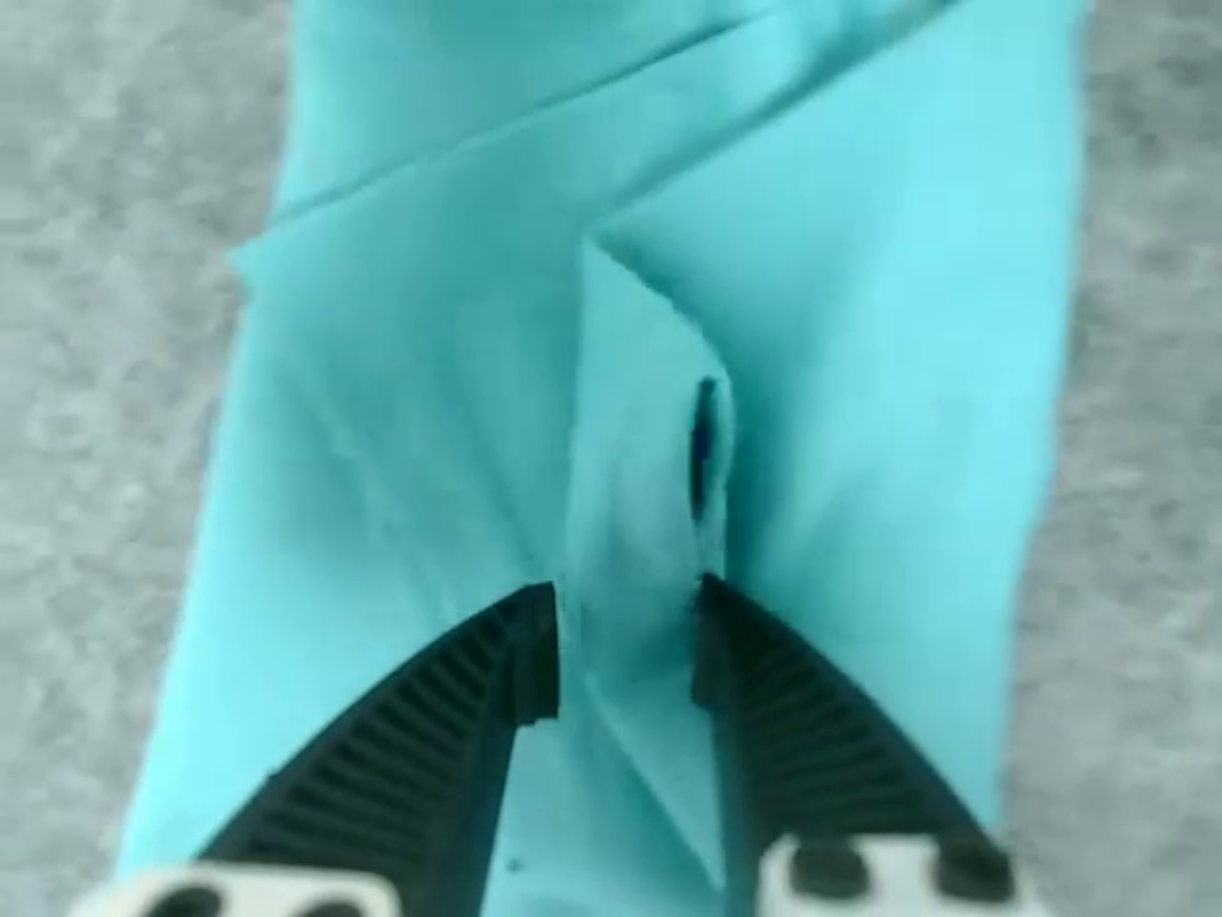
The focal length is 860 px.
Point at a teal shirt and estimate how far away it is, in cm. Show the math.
Location: (380, 442)
Endpoints: (228, 394), (1044, 487)
Apparent size = √((1044 - 228)² + (487 - 394)²) = 821 px
True size ≈ 13.2 cm
Distance = focal length × true size / apparent size = 860 × 13.2 / 821 = 13.8 cm
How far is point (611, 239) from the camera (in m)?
0.13
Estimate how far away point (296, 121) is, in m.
0.14
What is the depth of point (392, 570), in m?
0.14
